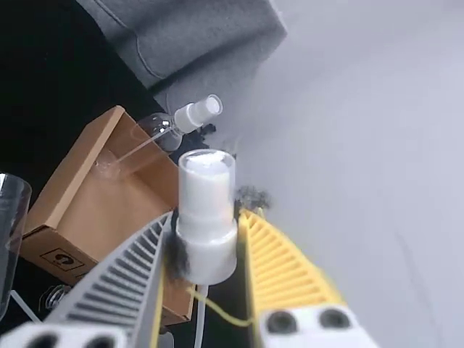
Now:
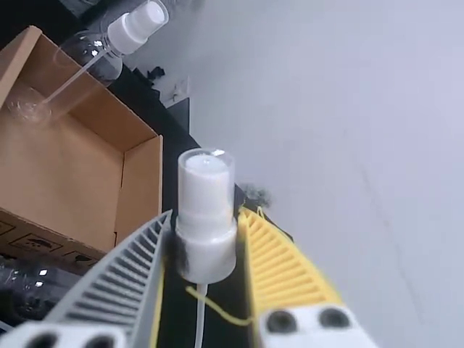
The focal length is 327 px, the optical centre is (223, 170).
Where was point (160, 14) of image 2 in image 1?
[216, 106]
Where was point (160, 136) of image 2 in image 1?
hidden
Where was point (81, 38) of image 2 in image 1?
[154, 118]
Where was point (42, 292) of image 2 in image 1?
hidden
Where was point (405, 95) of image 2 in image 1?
[451, 174]
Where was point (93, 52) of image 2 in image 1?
[161, 129]
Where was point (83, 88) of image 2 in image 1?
[149, 155]
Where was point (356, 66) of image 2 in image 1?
[401, 141]
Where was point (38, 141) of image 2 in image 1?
[107, 193]
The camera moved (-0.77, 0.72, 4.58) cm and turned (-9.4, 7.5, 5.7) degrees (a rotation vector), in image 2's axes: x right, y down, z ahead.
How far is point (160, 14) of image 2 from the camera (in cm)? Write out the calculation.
Same point in image 1: (216, 106)
Lens distortion: small
Without the rotation = (216, 106) rotated by (9.4, -7.5, -5.7) degrees = (162, 50)
Parallax in y = 50 - 14 = 36 px
Pixels from centre = 50 - 170 = -120 px
Depth = (focal length * move down - pixels from centre * move ahead) / parallax = (327 * 0.72 - (-120) * 4.58) / 36 = (235.44 - (-549.6)) / 36 = 785.04 / 36 = 21.8 cm
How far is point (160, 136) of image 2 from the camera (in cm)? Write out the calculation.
Same point in image 1: hidden, so can't triangulate
Estimated depth: about 36.4 cm
